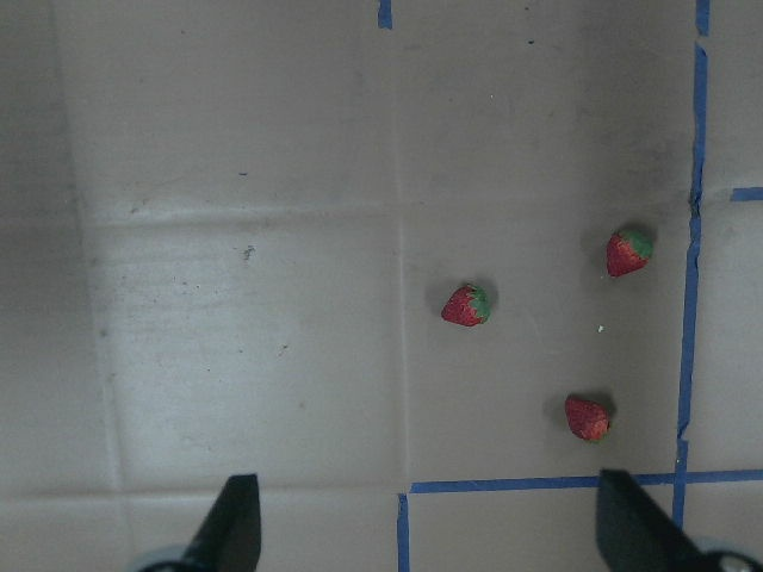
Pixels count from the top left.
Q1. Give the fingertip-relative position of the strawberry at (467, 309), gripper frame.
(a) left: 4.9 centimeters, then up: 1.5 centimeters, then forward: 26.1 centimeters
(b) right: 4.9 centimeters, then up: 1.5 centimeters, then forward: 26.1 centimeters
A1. (b) right: 4.9 centimeters, then up: 1.5 centimeters, then forward: 26.1 centimeters

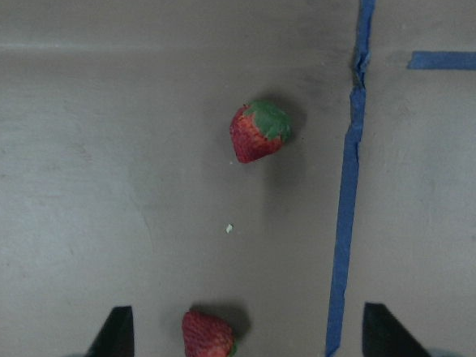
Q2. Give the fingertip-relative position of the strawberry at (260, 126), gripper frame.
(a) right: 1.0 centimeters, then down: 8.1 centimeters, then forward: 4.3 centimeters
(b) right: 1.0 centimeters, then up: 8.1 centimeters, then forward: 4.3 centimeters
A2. (b) right: 1.0 centimeters, then up: 8.1 centimeters, then forward: 4.3 centimeters

